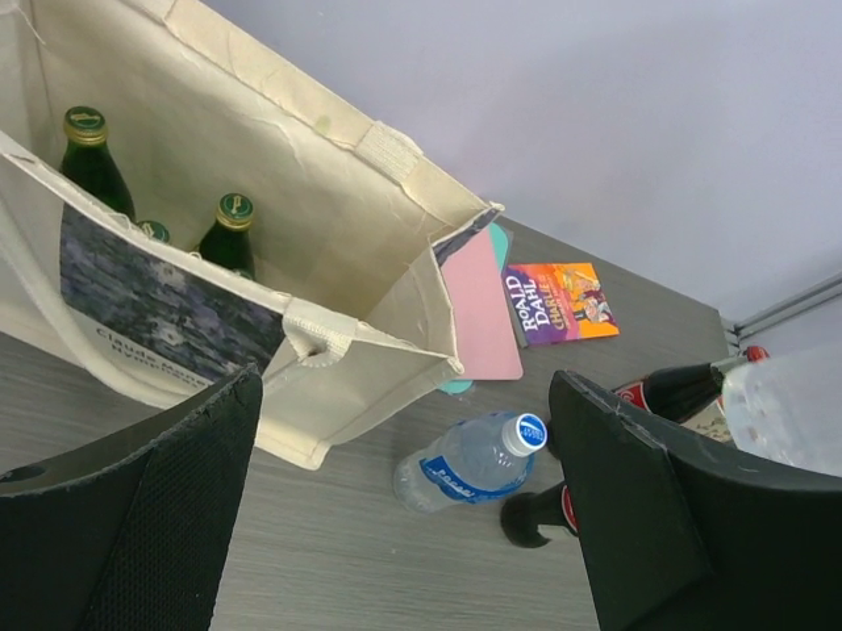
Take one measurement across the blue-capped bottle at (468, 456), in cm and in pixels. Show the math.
Physical size: about 6.8 cm
Edge pixels: (460, 423), (481, 502)
Size in pixels = sqrt((481 - 460)^2 + (502 - 423)^2) = 82 px
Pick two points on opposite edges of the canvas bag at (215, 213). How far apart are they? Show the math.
Physical size: about 26.4 cm
Edge pixels: (122, 392), (293, 67)
Size in pixels = sqrt((293 - 122)^2 + (392 - 67)^2) = 367 px
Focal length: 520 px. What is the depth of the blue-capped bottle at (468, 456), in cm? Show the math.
Distance = focal length * physical size / size in pixels = 520 * 6.8 / 82 = 43.1 cm
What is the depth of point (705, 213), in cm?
79.9
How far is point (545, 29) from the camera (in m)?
0.585
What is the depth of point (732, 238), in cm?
84.1
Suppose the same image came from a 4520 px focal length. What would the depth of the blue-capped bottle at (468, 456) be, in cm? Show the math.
Distance = focal length * physical size / size in pixels = 4520 * 6.8 / 82 = 374.8 cm
